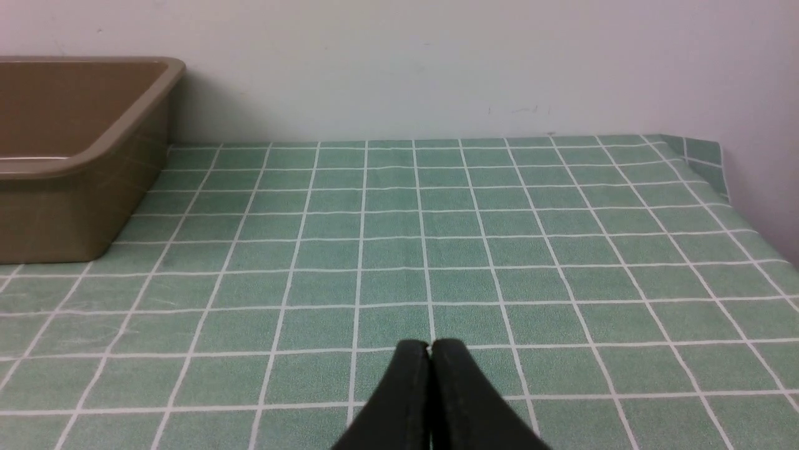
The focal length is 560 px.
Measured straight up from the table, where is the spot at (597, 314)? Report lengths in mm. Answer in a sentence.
Its height is 0 mm.
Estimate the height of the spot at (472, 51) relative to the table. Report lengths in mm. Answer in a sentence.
It's 88 mm up.
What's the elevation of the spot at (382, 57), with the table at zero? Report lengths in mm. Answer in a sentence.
It's 83 mm up.
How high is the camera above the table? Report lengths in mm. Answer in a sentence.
It's 253 mm up.
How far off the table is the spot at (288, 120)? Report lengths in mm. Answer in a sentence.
Its height is 20 mm.
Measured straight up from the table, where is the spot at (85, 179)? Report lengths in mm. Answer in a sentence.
Its height is 66 mm.
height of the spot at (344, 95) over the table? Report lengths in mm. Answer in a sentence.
It's 46 mm up.
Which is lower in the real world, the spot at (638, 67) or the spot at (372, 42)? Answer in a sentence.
The spot at (638, 67) is lower.
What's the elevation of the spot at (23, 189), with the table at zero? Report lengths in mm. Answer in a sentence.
It's 67 mm up.
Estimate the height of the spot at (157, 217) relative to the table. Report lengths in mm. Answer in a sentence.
Its height is 0 mm.
